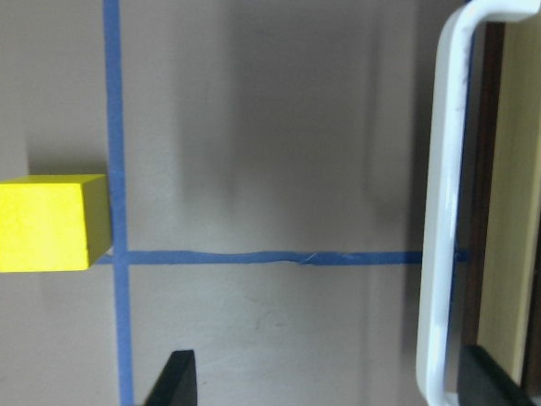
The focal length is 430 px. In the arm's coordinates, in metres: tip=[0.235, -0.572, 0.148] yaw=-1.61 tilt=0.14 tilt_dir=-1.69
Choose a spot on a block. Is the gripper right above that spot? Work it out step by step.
Block: pixel (51, 219)
Going straight down, the gripper lands at: (280, 255)
Error right in the picture ≈ -0.135 m
Error up in the picture ≈ 0.041 m
Picture right, in the arm's axes = (cos(yaw), sin(yaw)) = (cos(-1.61), sin(-1.61)) = (-0.039, -0.999)
Picture up, in the arm's axes = (-sin(yaw), cos(yaw)) = (0.999, -0.039)
Move = error right × picture right + error up × picture up = -0.135 × (-0.039, -0.999) + 0.041 × (0.999, -0.039) = (0.046, 0.133) m
Target = tip + move = (0.235, -0.572) + (0.046, 0.133) = (0.281, -0.439) m
Distance to move = √(0.046² + 0.133²) = 0.141 m
Lined up (within 0.02 m)? 0.141 ≥ 0.02, so no
